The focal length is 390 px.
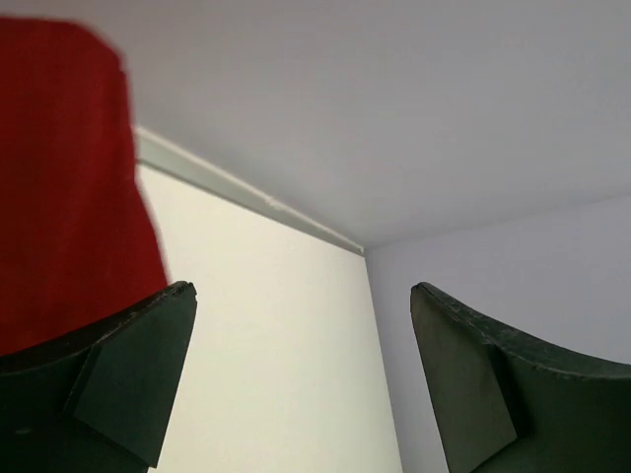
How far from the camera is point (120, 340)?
91 mm

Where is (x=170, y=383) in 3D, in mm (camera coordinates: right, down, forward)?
(-47, 45, 122)

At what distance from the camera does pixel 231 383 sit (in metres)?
0.391

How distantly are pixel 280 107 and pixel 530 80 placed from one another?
0.241 meters

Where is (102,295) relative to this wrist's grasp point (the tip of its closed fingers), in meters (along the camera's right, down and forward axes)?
(-0.098, 0.009, 0.034)

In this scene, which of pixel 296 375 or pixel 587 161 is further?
pixel 587 161

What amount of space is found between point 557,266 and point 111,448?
1.034m

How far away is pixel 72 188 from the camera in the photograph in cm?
17.3

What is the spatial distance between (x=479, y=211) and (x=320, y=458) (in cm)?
59.7

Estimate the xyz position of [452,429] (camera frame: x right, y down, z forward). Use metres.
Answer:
(0.036, 0.050, 0.102)

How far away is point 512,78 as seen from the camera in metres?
0.357

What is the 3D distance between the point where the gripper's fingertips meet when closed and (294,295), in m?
0.440

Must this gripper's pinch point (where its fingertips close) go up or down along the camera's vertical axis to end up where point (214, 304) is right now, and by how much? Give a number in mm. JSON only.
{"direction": "down", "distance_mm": 47}

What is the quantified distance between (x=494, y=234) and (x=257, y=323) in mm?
744

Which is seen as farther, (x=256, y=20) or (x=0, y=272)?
(x=256, y=20)

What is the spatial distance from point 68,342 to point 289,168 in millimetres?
442

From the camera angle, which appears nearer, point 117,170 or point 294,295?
point 117,170

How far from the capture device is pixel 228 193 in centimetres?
49.0

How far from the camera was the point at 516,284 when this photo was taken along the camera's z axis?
3.102 feet

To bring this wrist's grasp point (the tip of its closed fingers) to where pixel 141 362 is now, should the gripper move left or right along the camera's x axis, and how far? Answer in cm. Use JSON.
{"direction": "left", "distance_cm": 4.1}

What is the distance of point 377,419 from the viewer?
0.847 meters

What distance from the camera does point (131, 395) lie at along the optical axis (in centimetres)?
9.6

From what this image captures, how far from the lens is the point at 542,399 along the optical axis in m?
0.061

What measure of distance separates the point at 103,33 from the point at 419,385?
0.985 m

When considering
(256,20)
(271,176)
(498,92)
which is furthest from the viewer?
(271,176)

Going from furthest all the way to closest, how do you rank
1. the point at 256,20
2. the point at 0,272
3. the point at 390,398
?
1. the point at 390,398
2. the point at 256,20
3. the point at 0,272

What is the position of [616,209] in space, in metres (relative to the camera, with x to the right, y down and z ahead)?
(0.690, -0.076, 0.882)
